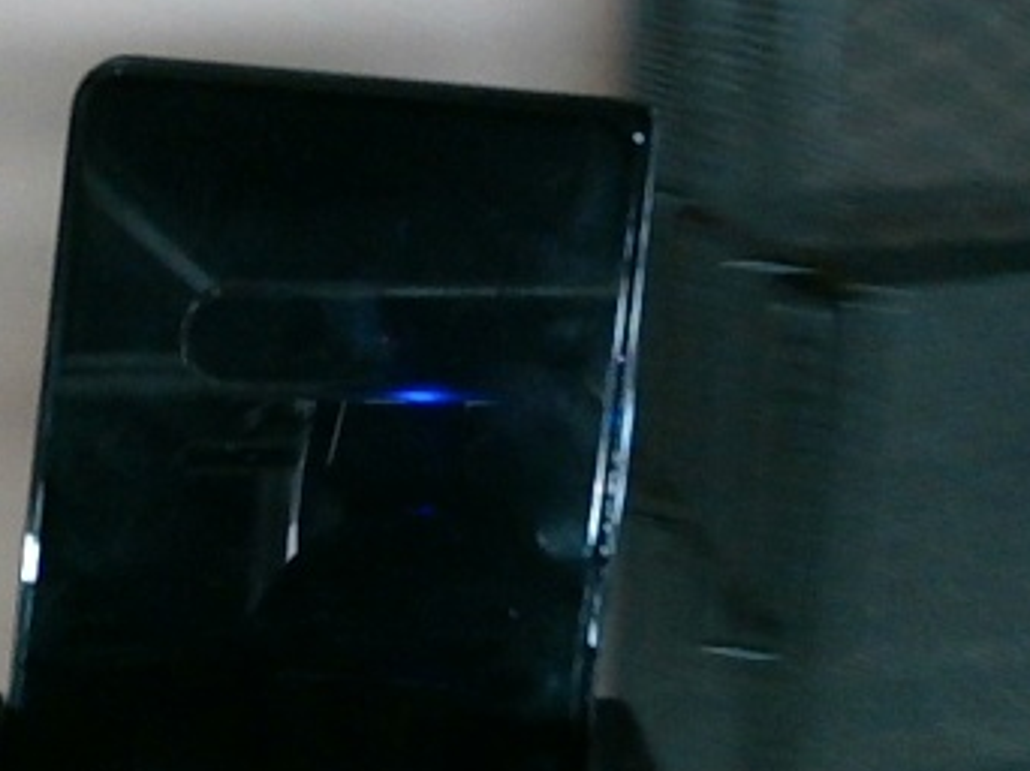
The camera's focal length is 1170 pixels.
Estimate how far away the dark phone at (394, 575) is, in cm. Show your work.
True size ≈ 6.9 cm
Edge pixels: (31, 538), (597, 596)
Apparent size = √((597 - 31)² + (596 - 538)²) = 569 px
Depth = focal length × true size / apparent size = 1170 × 6.9 / 569 = 14.2 cm
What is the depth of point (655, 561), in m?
0.36
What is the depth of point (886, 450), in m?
0.39
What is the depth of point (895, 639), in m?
0.41
